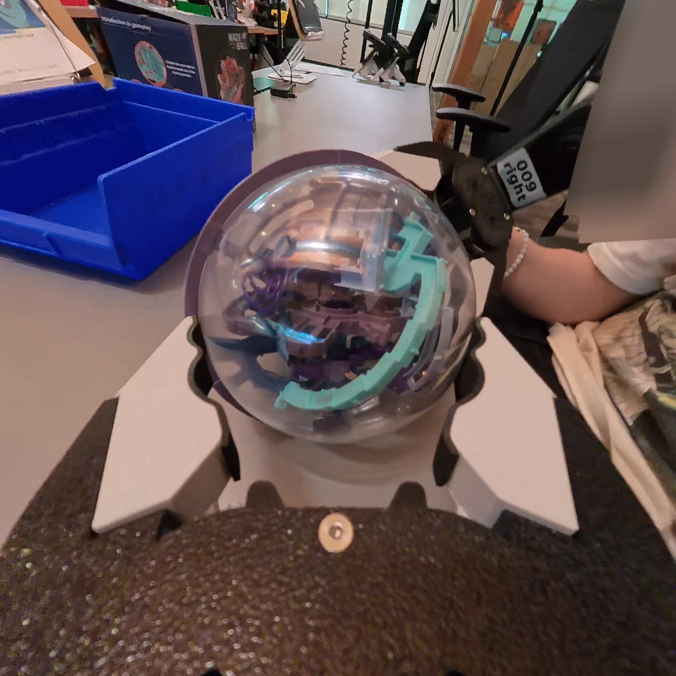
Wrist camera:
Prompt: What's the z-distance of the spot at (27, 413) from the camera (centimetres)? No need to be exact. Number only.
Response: 19

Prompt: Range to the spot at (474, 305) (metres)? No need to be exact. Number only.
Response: 0.14

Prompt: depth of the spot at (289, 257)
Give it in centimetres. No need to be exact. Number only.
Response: 12

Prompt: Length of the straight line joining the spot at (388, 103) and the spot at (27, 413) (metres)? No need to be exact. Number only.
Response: 1.38

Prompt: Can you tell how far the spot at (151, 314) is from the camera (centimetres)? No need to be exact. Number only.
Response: 26

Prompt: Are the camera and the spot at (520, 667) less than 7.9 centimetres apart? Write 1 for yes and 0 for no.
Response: 1

